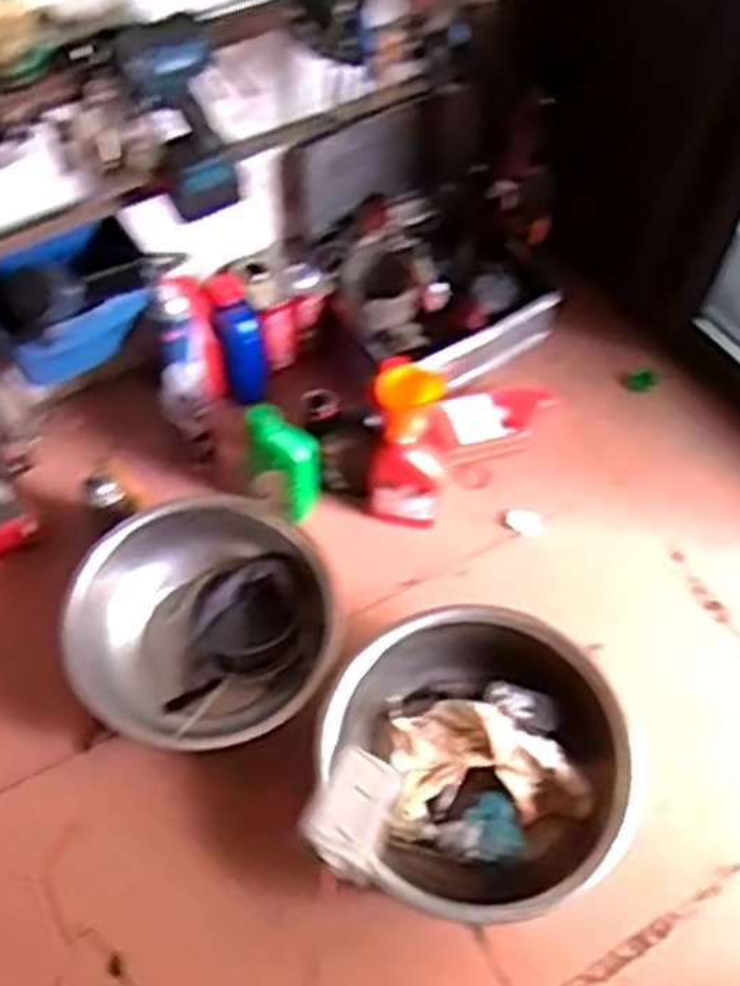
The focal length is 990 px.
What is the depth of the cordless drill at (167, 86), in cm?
125.5
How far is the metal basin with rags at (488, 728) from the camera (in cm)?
133.7
